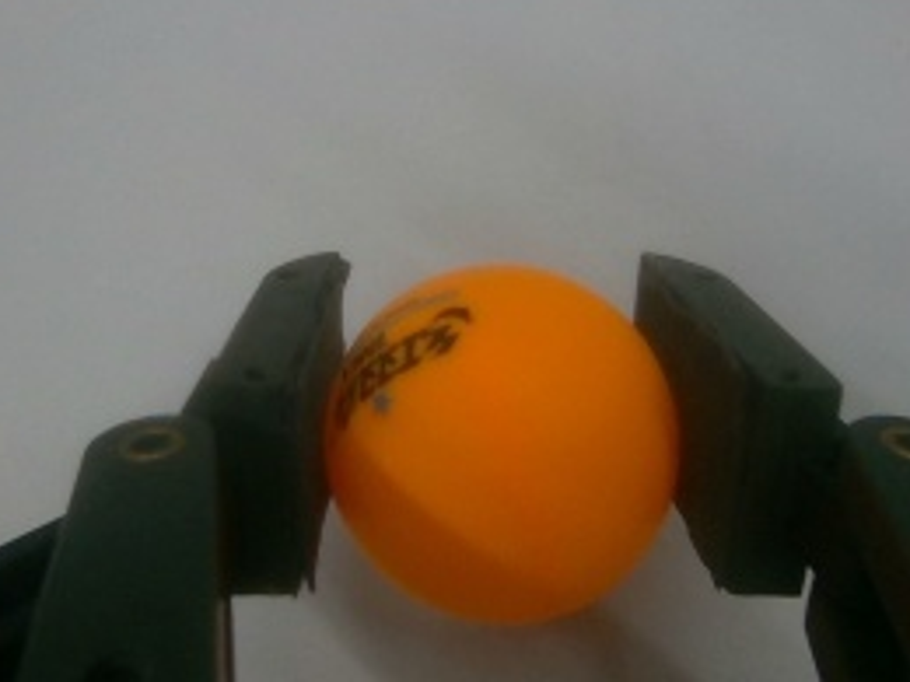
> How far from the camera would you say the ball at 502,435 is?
6.7 cm
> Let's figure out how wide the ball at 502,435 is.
3.5 cm
